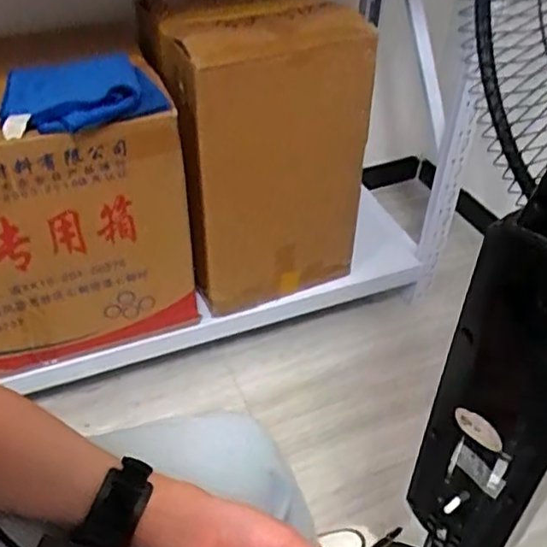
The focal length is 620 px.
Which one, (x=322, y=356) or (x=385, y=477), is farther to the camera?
(x=322, y=356)

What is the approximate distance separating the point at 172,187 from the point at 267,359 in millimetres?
501

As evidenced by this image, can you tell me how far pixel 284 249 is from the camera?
1240 mm

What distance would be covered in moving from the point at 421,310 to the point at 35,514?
1.14 metres

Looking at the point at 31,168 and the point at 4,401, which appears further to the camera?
the point at 31,168

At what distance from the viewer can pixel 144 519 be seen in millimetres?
449

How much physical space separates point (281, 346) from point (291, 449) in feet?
0.79

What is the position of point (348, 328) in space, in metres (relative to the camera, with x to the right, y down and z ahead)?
(0.173, 0.127, 1.432)

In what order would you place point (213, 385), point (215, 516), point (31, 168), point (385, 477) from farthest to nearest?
point (213, 385) > point (385, 477) > point (31, 168) > point (215, 516)

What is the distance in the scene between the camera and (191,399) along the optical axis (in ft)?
4.10

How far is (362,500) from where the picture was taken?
1147 millimetres

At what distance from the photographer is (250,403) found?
131.2 cm

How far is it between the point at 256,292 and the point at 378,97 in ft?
2.91

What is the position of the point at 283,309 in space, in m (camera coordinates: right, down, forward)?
(0.020, 0.074, 1.266)

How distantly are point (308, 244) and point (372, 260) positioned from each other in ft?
0.90

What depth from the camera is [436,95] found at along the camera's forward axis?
1414 millimetres

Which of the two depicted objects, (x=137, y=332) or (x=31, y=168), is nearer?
(x=31, y=168)

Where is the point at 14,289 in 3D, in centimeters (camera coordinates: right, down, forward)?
(-43.0, 2.6, 101.9)

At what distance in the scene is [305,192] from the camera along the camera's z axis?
1185 millimetres

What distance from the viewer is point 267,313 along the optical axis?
4.148ft

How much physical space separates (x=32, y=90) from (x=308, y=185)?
50.9 cm

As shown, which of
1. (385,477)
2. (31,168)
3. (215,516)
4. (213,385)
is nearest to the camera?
(215,516)

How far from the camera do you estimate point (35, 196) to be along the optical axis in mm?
929
